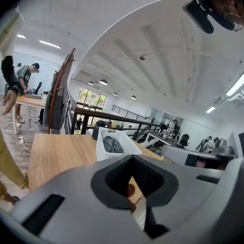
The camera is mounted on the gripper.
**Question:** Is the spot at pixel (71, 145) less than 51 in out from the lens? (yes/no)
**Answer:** yes

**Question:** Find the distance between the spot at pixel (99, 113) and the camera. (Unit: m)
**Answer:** approximately 0.990 m

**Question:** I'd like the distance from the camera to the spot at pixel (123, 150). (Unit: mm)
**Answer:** approximately 635 mm

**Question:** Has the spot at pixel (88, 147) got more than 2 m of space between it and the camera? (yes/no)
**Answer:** no

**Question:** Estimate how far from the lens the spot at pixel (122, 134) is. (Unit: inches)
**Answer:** approximately 28.3 in

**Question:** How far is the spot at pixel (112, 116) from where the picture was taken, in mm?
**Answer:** approximately 1158 mm

